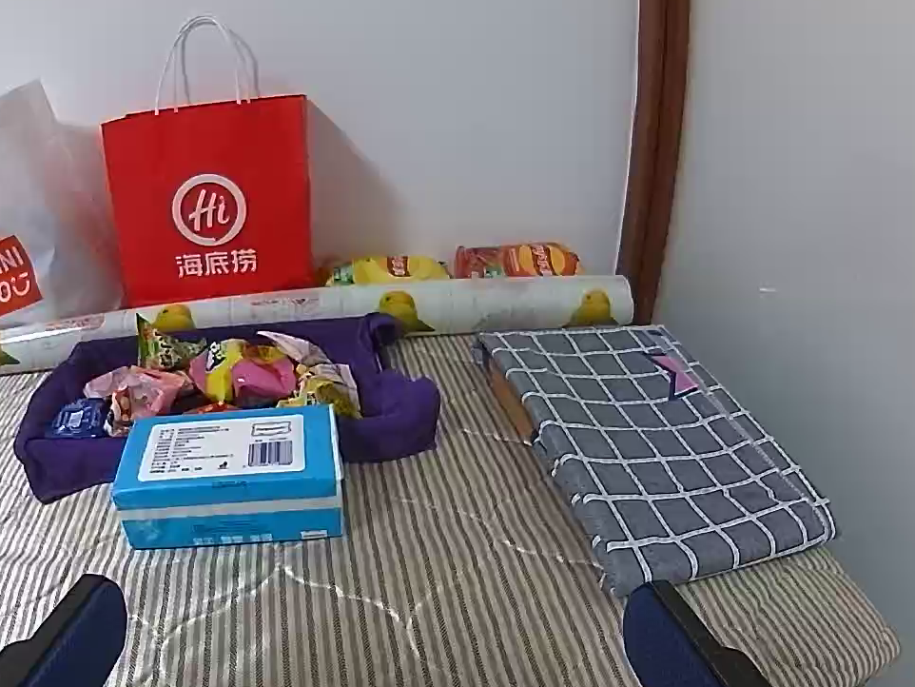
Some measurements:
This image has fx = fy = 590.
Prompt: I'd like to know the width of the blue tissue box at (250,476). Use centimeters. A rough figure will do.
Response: The blue tissue box at (250,476) has a width of 10 centimeters.

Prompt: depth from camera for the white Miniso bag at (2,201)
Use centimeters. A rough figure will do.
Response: The white Miniso bag at (2,201) has a depth from the camera of 52 centimeters.

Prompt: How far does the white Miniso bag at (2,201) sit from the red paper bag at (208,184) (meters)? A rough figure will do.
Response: Measured in 3D, the distance from the red paper bag at (208,184) to the white Miniso bag at (2,201) is 0.24 meters.

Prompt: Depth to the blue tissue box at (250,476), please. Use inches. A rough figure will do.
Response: The blue tissue box at (250,476) sits 15 inches from the camera.

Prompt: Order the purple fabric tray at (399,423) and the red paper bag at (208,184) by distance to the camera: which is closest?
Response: Weighing the purple fabric tray at (399,423) against the red paper bag at (208,184) for camera distance, the nearer is the purple fabric tray.

